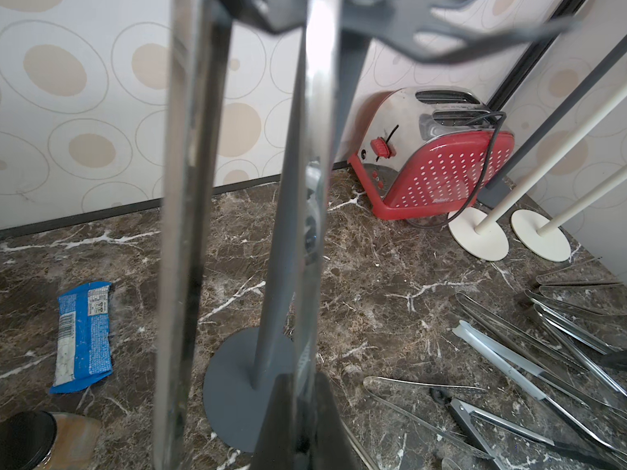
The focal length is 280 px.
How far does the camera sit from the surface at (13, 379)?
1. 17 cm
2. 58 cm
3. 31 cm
3. 31 cm
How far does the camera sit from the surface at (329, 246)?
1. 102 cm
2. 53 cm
2. 53 cm
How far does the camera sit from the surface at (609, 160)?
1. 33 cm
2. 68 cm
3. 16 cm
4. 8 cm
2. 68 cm
